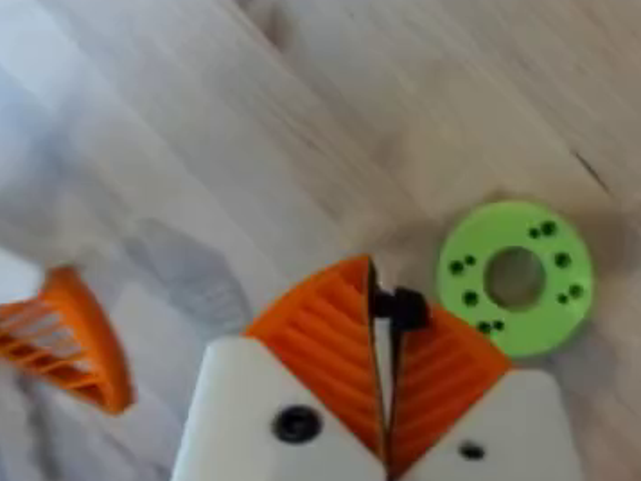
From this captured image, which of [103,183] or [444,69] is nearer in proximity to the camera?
[444,69]

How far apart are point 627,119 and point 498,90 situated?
7.7cm

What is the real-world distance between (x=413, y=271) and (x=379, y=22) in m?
0.151

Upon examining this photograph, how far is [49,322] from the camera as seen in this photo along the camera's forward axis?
0.255 m

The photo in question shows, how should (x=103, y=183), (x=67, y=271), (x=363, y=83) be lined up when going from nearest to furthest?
(x=67, y=271) → (x=363, y=83) → (x=103, y=183)

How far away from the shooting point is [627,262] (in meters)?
0.377

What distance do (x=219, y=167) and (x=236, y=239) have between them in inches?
1.79

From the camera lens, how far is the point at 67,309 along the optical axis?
248 millimetres

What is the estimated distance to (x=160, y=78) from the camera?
1.365 feet

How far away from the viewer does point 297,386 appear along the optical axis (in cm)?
14.9

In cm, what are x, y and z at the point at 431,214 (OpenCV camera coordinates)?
(6.8, -1.6, 39.5)

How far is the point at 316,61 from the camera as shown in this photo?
0.400 metres

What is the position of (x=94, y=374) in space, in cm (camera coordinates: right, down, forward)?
(-8.5, 5.1, 25.7)

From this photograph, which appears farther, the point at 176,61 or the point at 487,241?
the point at 176,61

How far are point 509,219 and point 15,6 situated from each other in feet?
1.078

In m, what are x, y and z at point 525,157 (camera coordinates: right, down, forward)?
(0.122, -0.050, 0.384)

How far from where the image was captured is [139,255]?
426 millimetres

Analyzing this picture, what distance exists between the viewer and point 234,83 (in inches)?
16.11

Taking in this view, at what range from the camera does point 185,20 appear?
411mm

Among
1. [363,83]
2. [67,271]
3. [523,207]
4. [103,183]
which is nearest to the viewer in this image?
[67,271]

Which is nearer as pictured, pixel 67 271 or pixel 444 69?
pixel 67 271

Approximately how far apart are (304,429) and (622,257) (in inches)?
11.94

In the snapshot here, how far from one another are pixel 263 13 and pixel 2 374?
28.7cm
